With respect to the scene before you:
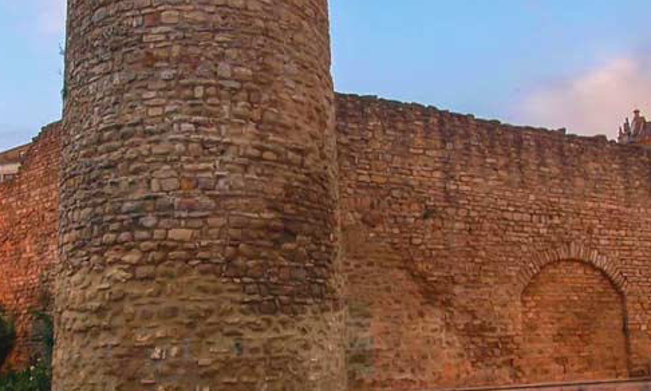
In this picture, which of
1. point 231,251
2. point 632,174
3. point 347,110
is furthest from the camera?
point 632,174

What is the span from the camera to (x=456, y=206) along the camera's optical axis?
16286 millimetres

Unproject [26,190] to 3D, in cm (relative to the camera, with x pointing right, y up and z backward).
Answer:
(-641, 10, -1766)

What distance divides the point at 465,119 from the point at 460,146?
26.5 inches

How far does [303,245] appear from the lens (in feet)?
34.1

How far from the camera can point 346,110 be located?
15241mm

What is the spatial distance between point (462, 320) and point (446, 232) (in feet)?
5.43

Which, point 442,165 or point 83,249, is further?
point 442,165

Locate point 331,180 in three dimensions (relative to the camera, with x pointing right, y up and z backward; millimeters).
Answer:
(74, 214, -11221)

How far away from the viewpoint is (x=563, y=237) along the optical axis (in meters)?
17.9

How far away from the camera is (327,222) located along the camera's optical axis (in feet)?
35.7

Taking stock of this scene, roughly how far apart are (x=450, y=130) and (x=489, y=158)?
1.11 m

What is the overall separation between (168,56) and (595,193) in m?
11.8

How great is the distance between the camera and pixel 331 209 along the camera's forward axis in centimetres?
1107

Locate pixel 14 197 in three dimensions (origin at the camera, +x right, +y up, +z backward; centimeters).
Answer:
(-685, -4, -1814)

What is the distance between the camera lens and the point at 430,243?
15774mm

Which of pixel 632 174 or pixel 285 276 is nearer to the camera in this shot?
pixel 285 276

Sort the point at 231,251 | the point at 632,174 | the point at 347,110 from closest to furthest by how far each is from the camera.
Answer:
the point at 231,251
the point at 347,110
the point at 632,174

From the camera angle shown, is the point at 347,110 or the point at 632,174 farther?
the point at 632,174

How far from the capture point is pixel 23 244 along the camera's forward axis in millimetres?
17519

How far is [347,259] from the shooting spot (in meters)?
14.7

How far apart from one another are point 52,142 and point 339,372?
9043 millimetres

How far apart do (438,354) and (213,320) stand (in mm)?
6892
